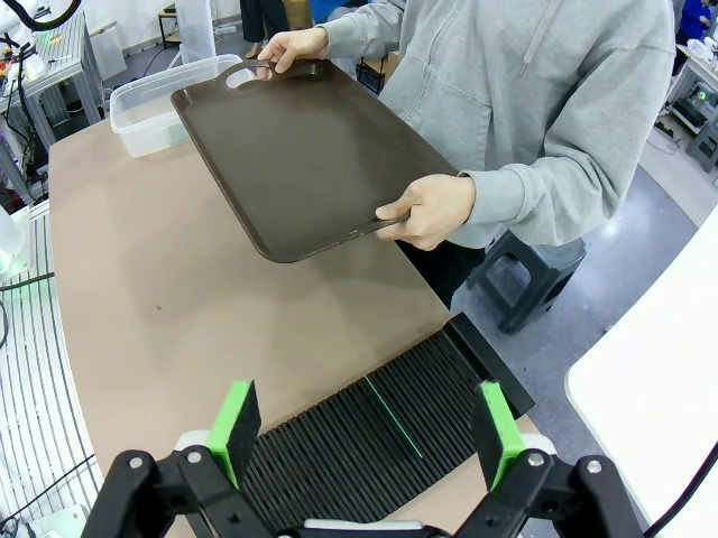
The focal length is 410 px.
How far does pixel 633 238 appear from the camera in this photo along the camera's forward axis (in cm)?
198.6

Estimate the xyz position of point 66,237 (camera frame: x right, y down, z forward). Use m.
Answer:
(-0.578, -0.084, 0.646)

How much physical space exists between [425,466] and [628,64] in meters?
0.585

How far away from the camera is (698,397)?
22.95 inches

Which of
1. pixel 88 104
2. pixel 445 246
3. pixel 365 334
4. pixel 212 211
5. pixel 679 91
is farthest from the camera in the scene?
pixel 679 91

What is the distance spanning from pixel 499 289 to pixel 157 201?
1.379 metres

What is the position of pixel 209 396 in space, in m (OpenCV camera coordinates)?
(-0.214, 0.168, 0.533)

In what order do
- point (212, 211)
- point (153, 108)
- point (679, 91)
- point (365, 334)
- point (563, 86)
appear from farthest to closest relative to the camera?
point (679, 91) > point (153, 108) > point (212, 211) > point (365, 334) > point (563, 86)

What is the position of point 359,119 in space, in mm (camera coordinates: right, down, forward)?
(1, -259, 615)

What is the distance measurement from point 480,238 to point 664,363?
46.3 centimetres

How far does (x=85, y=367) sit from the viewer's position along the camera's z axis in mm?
526

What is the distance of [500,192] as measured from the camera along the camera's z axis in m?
0.439

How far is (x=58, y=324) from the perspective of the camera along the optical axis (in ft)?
2.261

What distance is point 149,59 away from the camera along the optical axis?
251.7cm

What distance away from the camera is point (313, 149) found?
21.84 inches

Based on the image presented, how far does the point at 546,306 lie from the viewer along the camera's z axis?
5.284 ft

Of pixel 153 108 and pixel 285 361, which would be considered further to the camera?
pixel 153 108

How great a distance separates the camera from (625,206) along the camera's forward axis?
2130 millimetres

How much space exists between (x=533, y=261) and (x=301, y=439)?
3.748 feet

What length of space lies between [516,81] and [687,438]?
0.711 meters

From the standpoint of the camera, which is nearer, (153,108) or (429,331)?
(429,331)

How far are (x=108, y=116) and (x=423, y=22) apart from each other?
2.319 metres

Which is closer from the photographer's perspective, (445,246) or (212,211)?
(212,211)
